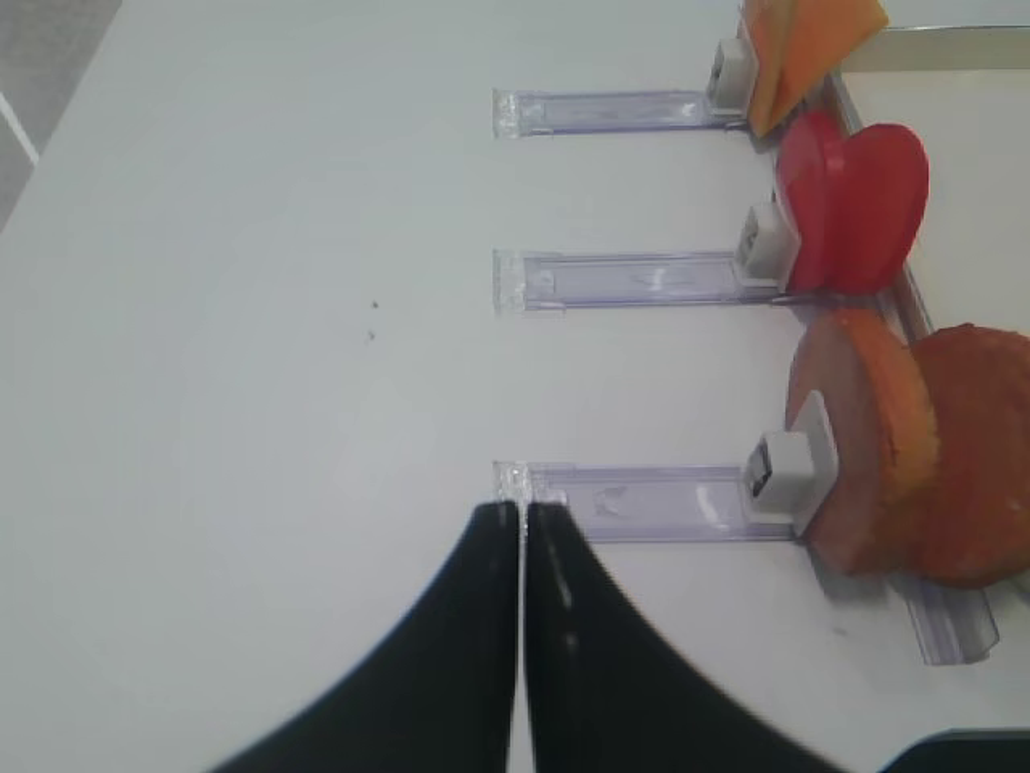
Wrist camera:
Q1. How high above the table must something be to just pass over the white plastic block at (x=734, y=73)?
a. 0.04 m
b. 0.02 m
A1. a.

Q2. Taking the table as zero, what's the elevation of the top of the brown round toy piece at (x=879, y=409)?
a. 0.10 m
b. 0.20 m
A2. a.

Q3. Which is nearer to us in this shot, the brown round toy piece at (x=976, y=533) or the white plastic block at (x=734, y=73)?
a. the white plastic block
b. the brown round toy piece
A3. b.

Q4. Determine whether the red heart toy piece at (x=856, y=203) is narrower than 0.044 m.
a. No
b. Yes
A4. a.

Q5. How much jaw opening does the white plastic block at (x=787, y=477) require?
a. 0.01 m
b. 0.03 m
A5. b.

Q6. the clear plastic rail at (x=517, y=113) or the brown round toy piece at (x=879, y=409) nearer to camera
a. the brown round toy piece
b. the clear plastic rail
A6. a.

